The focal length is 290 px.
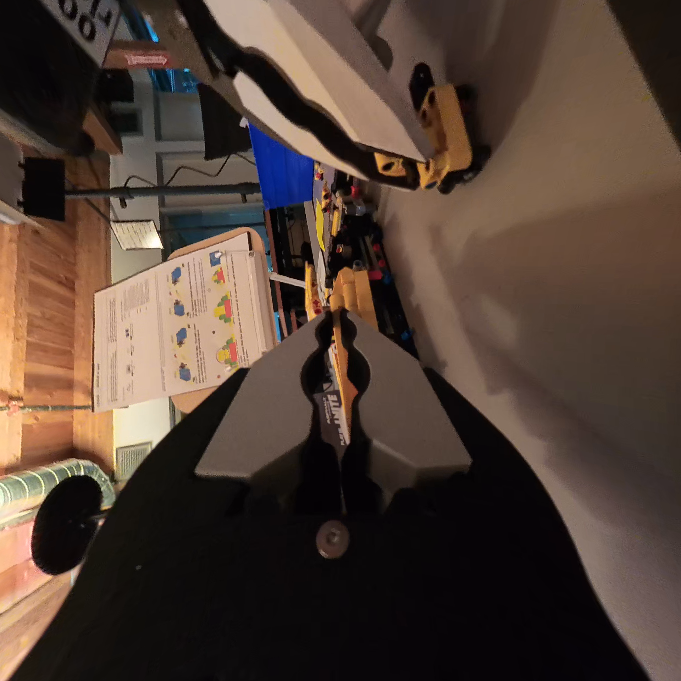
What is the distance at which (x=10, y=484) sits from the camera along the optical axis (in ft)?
6.01

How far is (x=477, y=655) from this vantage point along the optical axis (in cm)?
3.8

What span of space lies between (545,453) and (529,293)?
0.191 ft

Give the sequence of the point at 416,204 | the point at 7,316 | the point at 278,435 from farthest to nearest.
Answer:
the point at 7,316 > the point at 416,204 > the point at 278,435

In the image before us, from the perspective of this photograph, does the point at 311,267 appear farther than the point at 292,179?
No

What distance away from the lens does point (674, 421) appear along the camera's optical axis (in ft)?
0.22

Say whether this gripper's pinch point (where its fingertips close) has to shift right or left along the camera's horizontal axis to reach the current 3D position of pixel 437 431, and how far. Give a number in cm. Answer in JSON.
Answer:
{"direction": "right", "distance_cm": 2.5}

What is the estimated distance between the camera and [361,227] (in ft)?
0.75

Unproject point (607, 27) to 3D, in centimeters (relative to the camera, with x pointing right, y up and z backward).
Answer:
(6.4, 7.4, -6.8)

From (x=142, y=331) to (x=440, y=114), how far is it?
0.68m

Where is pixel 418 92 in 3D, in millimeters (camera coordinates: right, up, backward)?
(34, 107, -123)

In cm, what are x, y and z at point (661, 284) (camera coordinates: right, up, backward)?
(7.3, 1.3, -6.5)

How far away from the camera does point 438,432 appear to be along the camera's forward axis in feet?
0.24

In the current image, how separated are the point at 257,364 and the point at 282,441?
0.04 metres

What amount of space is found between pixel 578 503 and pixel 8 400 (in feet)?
11.77

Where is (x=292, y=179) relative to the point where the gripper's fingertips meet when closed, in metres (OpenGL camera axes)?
(-0.091, 0.292, -0.390)

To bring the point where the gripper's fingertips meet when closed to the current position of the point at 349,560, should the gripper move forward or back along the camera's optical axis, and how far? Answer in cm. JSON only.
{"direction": "back", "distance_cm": 10.5}

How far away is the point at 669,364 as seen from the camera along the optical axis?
0.07m

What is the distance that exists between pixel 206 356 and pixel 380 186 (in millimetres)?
461

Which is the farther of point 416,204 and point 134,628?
point 416,204

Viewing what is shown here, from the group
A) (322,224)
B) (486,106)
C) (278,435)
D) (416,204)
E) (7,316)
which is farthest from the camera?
(7,316)

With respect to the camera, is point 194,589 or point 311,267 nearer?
point 194,589

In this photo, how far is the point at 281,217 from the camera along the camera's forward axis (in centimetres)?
209.6

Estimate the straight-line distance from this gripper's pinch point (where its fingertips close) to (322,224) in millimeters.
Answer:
416

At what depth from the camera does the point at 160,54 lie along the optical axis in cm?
324.9

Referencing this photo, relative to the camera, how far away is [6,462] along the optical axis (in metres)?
2.25

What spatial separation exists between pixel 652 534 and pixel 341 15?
16.7 cm
